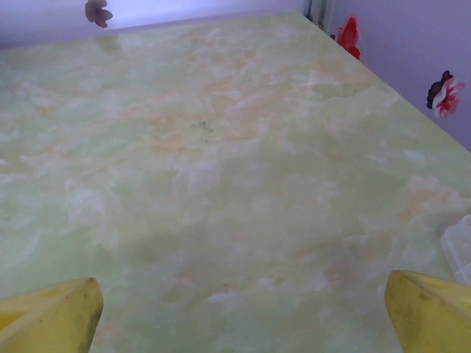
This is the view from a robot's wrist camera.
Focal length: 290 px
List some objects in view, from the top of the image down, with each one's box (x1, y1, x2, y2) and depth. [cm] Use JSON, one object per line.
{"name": "red butterfly decoration", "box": [336, 16, 361, 60], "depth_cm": 41.7}
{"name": "red white flower decoration", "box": [432, 77, 466, 118], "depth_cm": 29.7}

